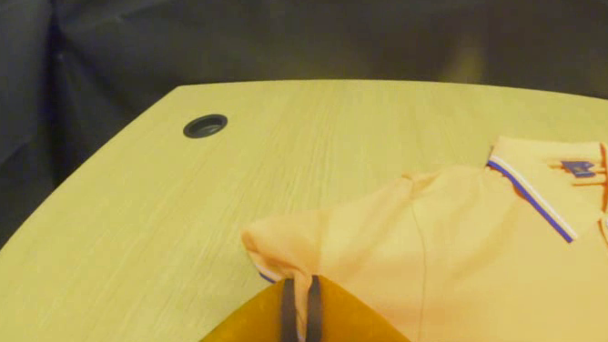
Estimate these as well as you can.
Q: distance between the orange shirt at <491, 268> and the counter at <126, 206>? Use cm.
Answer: Approx. 26.9 cm
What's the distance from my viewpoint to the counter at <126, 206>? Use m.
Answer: Approx. 0.207 m
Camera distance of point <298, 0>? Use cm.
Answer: Approx. 35.4 cm
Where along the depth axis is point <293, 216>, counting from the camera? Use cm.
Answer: Approx. 18.6 cm
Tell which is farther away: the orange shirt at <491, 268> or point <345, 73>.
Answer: Point <345, 73>
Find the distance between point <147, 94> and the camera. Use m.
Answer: Approx. 0.530 m
